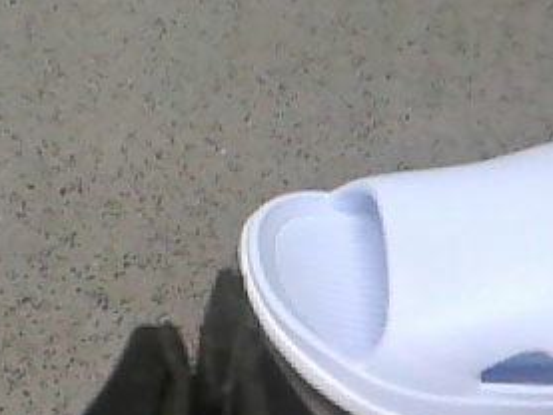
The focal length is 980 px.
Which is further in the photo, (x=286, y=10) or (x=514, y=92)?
(x=286, y=10)

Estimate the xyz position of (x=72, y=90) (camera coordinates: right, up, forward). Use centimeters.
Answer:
(-9.4, 5.4, 44.4)

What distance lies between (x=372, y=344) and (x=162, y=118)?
0.527 ft

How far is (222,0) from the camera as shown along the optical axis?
503 millimetres

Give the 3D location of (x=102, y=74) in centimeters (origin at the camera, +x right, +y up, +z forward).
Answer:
(-8.2, 6.2, 45.3)

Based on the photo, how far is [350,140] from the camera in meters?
0.43

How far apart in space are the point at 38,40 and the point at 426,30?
19.1 centimetres

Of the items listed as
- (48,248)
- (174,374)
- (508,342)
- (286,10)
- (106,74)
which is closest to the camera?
(174,374)

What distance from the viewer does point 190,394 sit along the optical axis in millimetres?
113

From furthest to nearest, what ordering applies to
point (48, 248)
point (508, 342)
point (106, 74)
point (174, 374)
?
point (106, 74) → point (48, 248) → point (508, 342) → point (174, 374)

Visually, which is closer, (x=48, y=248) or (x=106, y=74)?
(x=48, y=248)

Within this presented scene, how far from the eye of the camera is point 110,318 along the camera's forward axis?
1.148ft

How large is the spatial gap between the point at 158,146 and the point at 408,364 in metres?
0.16

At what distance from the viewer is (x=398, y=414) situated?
312 mm

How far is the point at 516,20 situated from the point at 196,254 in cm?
22.2

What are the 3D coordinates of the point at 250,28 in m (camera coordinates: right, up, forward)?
(-0.013, 0.089, 0.484)

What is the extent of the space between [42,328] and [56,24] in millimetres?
193

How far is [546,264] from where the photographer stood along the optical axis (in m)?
0.31

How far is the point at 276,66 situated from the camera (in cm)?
46.2

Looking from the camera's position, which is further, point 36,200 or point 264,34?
point 264,34

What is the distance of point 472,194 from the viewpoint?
1.094 ft

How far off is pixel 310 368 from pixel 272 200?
6.9cm

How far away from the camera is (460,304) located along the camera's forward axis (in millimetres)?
312
